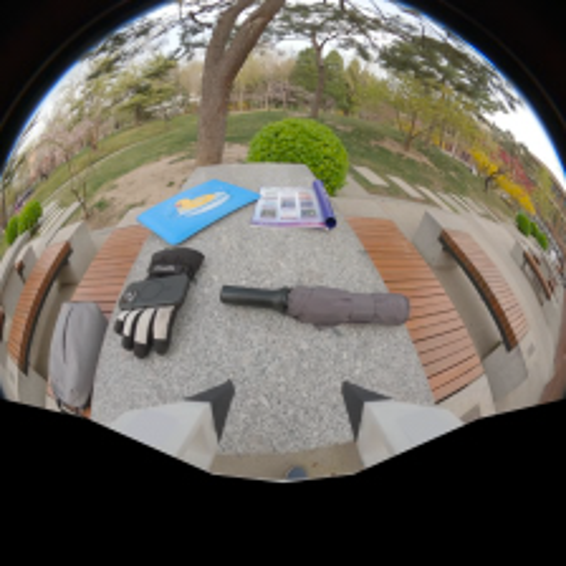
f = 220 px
stone table position in the image:
(271, 360)
which farther the round bush at pixel (301, 150) vs the surface at (377, 284):
The round bush at pixel (301, 150)
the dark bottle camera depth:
Not in view
estimated depth of the folded grey umbrella at pixel (319, 304):
0.349m
direct distance the blue folder at pixel (195, 208)–the surface at (132, 425):
0.620m
